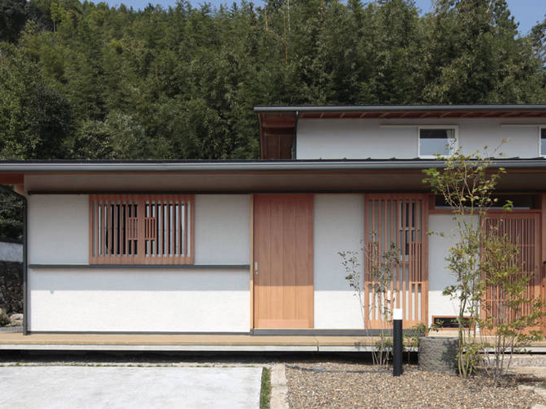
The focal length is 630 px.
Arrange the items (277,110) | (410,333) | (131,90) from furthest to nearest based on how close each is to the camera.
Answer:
(131,90), (277,110), (410,333)

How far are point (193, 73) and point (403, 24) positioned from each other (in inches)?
257

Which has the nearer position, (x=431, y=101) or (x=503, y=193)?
(x=503, y=193)

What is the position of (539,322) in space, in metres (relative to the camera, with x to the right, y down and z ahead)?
(2.51, 1.11, 5.82)

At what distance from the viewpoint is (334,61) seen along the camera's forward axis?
17.0m

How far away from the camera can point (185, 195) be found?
27.1ft

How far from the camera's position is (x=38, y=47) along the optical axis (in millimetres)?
28613

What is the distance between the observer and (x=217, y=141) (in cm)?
1846

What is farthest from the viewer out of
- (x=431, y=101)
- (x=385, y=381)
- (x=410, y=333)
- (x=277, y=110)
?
(x=431, y=101)

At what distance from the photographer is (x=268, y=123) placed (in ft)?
37.3

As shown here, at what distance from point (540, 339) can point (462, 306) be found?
74 cm

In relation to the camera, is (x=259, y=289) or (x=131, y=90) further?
(x=131, y=90)

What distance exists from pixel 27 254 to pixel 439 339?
211 inches

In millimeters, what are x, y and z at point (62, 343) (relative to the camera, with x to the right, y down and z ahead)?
(-2404, 1589, 7324)

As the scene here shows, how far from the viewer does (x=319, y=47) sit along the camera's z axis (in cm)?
1713

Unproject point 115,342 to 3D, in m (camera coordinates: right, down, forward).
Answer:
(-1.81, 1.59, 7.34)

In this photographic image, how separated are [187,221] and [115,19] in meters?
23.7

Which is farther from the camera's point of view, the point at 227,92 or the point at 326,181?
the point at 227,92

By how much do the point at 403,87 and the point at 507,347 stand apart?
11684 millimetres

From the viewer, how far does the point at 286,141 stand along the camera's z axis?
13.2m

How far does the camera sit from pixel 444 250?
8045 millimetres

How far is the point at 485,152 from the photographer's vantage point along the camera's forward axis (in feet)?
30.7

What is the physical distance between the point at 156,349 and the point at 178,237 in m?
1.60
